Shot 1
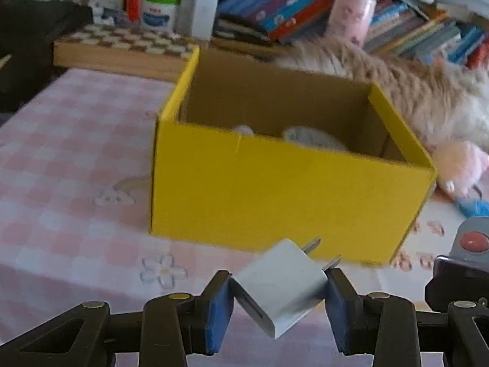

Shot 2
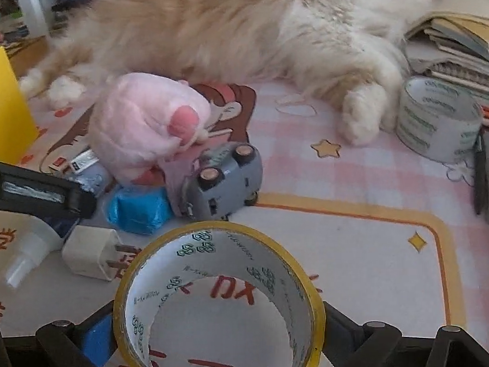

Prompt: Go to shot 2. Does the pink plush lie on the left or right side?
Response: Left

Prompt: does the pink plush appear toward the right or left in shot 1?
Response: Right

